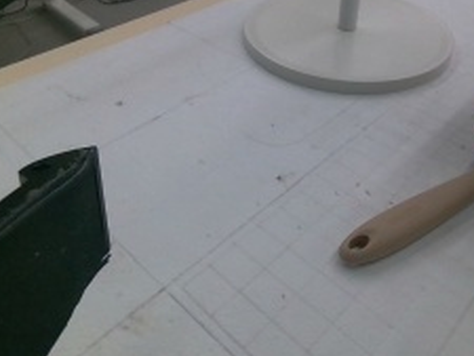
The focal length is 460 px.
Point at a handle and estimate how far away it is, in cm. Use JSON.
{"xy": [401, 226], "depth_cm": 26.0}
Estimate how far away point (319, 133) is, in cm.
35.1
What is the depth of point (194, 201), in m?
0.296
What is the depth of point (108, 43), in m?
0.456
